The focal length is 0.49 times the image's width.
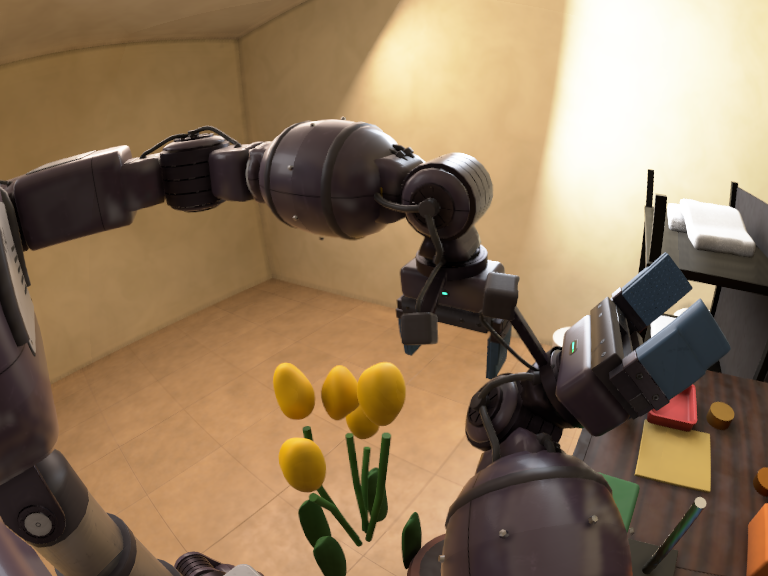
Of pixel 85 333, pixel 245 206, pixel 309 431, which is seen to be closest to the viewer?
pixel 309 431

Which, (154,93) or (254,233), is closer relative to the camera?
(154,93)

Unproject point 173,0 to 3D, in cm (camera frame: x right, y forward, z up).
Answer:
(-150.8, 183.6, 205.9)

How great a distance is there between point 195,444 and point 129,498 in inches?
19.66

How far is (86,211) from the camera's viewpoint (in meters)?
0.370

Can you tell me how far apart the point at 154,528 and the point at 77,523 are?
1441mm

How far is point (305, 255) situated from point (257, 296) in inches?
25.97

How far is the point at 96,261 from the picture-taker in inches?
100.56

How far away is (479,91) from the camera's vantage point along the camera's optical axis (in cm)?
202.9

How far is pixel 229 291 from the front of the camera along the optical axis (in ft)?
12.249

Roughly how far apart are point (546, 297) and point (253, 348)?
2122mm

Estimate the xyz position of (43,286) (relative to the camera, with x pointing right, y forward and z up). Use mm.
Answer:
(-2779, 2181, 12)

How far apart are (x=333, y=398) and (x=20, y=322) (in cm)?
63.8

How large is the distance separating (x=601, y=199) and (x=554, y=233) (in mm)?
365

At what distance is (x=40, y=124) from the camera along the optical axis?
1.891 m

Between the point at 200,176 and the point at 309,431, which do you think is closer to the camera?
the point at 200,176

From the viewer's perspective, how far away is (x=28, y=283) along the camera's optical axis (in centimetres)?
32.9

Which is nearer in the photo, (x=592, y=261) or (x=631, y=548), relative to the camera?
(x=631, y=548)

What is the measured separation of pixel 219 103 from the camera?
3.192 meters

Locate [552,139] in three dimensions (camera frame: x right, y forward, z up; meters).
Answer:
(0.960, 1.882, 0.846)

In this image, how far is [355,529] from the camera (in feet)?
4.221

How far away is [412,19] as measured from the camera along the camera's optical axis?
206.4 cm

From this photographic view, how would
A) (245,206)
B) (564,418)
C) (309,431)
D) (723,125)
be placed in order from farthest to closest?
(245,206) → (723,125) → (309,431) → (564,418)
